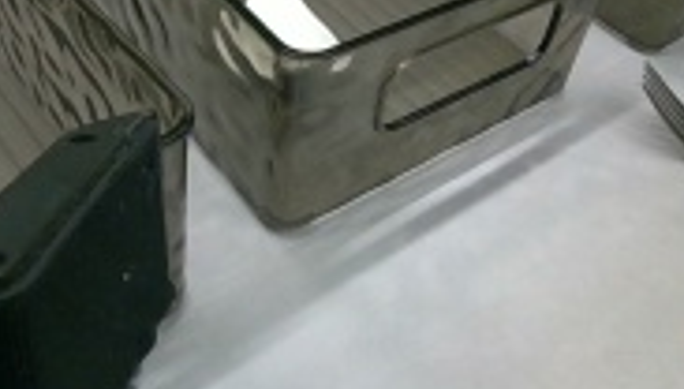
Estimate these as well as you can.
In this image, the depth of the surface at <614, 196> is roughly 30.0 centimetres.
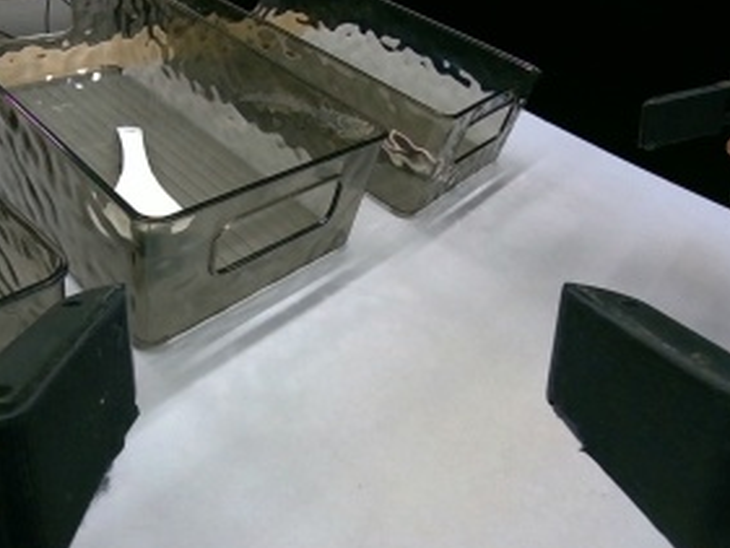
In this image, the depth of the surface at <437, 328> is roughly 31.4 centimetres.
